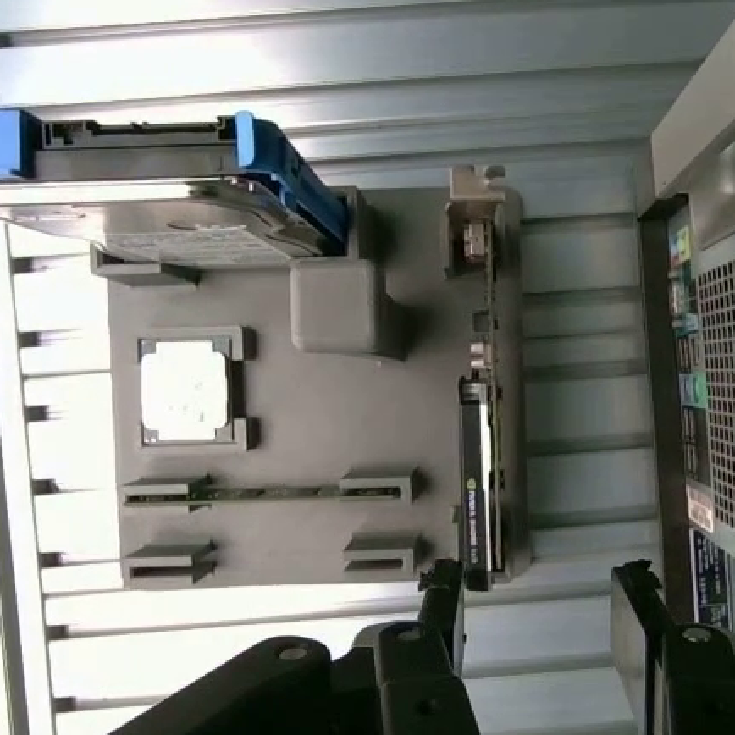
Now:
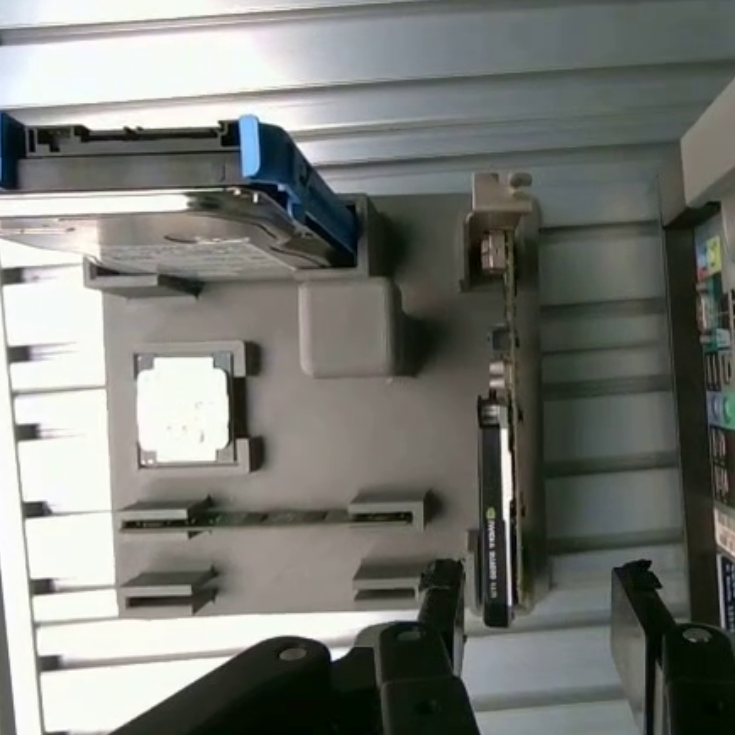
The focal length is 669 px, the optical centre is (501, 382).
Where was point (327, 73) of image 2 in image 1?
[322, 73]
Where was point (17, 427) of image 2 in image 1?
[27, 409]
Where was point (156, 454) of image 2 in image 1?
[158, 433]
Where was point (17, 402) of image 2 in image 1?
[27, 385]
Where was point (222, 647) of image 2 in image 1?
[222, 618]
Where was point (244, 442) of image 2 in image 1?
[242, 422]
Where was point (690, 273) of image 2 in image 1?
[663, 262]
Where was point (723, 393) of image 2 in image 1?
[693, 374]
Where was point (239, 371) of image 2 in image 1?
[237, 355]
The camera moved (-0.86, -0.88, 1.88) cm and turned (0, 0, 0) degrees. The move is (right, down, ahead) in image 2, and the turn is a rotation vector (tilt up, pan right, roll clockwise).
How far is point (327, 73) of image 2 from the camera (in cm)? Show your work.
In image 1: (322, 73)
Lens distortion: small
Corrected for the turn = (322, 73) rotated by (0, 0, 0) degrees = (322, 73)
Shift in x = 322 − 327 = -5 px, too small to triangulate
Estimated depth ≈ 33.8 cm
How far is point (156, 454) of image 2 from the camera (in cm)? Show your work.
In image 1: (158, 433)
Lens distortion: small
Corrected for the turn = (158, 433) rotated by (0, 0, 0) degrees = (158, 433)
Shift in y = 433 − 454 = -21 px
Pixels from centre = 433 − 382 = 51 px
Depth = (focal length × move down − pixels from centre × move ahead) ÷ shift = (669 × (-0.88) − 51 × 1.88) ÷ (-21) = (-588.72 − 95.88) ÷ (-21) = -684.6 ÷ (-21) = 32.6 cm
